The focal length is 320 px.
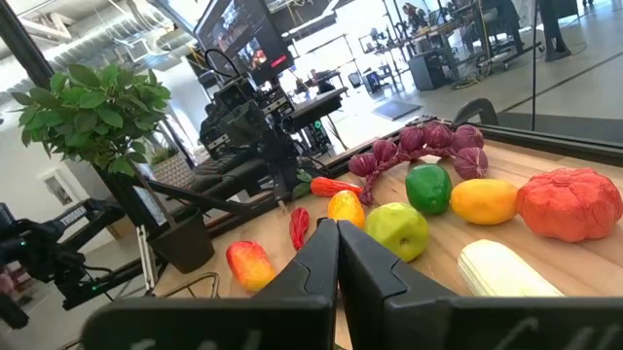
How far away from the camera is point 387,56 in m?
5.036

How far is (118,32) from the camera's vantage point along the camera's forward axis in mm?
3952

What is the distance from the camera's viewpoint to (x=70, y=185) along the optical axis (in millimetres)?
4224

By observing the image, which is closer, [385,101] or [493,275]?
[493,275]

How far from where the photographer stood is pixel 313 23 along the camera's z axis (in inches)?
187.04

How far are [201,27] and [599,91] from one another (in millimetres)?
3185

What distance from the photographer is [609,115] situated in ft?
7.320

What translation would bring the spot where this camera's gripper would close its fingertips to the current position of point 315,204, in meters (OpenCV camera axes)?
(0.001, 0.038, 0.564)

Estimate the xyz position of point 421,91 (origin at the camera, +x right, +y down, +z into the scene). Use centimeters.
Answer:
(184.9, -144.2, 525.6)

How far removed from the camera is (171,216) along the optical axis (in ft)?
2.286

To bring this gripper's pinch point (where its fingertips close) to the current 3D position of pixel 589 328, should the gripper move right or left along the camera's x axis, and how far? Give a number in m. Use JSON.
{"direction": "right", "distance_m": 0.022}

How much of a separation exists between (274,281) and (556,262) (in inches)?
13.02

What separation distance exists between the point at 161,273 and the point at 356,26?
5020mm

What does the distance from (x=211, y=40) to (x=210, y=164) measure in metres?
0.573

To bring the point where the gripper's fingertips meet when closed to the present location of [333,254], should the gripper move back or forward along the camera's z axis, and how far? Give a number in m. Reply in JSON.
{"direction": "back", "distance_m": 0.031}

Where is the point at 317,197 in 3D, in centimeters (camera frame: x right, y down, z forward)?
(1.7, 4.4, 70.5)

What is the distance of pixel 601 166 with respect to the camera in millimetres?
381

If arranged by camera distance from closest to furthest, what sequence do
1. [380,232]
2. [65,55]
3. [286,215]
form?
[380,232]
[286,215]
[65,55]

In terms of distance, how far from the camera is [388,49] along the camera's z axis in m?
5.006

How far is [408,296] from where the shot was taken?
0.058m

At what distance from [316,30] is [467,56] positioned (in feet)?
7.538

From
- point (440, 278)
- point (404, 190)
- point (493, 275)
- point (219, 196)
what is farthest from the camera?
point (219, 196)

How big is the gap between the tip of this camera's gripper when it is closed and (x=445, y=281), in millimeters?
271

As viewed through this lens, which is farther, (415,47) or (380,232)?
(415,47)

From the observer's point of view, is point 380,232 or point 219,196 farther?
point 219,196

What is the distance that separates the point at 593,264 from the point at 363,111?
16.751ft

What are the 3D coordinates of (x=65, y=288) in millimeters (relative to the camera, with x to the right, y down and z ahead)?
(-594, 268, 759)
